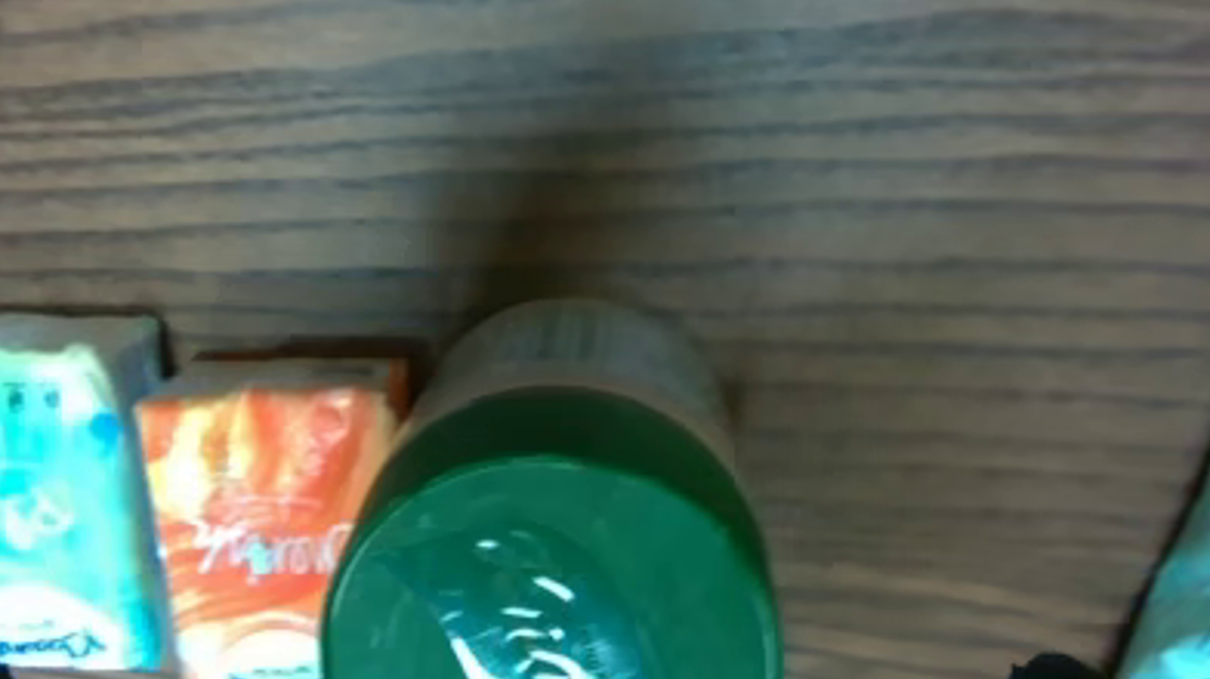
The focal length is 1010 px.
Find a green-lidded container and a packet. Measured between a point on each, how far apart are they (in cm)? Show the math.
Green-lidded container: pixel (554, 662), depth ≈ 13.2 cm
Packet: pixel (13, 387), depth ≈ 19.4 cm
Difference in the image plane ≈ 10.9 cm
Depth difference = 19.4 - 13.2 = 6.2 cm
Straight-line distance = √(difference in the image plane² + depth difference²) = √(10.9² + 6.2²) = 12.5 cm
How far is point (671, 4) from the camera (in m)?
0.193
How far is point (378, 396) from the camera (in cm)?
19.7
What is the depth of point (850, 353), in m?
0.209
